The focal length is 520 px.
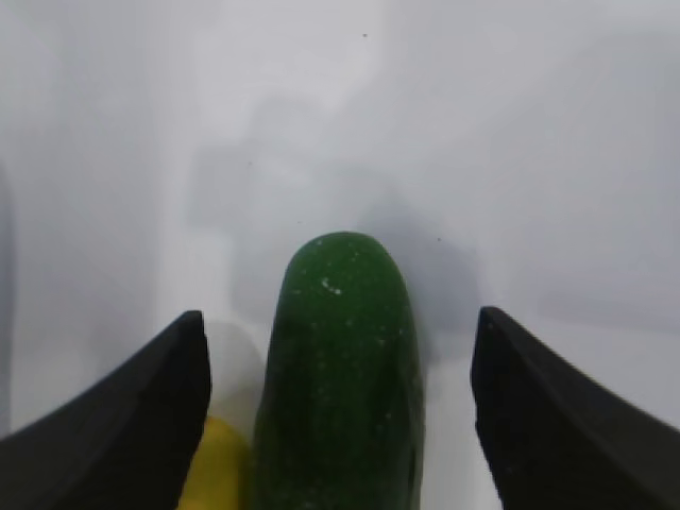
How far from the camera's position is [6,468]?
6.4 cm

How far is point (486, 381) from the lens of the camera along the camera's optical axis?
108 millimetres

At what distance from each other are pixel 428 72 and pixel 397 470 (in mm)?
116

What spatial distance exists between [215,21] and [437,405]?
0.503 ft

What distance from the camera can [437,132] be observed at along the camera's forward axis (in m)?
0.161

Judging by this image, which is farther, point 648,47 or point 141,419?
point 648,47

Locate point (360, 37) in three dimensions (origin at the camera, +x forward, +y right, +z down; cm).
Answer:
(17.5, 0.6, -6.6)

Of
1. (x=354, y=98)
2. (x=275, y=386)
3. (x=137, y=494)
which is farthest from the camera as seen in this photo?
(x=354, y=98)

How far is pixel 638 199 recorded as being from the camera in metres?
0.142

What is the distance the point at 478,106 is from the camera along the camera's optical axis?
15.9 cm

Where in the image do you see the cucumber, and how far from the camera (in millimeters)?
[340, 372], 117 millimeters

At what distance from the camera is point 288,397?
0.121m

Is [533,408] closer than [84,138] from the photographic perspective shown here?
Yes

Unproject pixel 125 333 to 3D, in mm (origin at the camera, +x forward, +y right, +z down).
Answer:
(179, -74, 33)

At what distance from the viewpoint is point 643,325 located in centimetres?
13.6

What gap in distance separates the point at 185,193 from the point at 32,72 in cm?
9.4

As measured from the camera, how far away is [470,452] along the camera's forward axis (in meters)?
0.142

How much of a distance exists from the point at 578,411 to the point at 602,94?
105mm
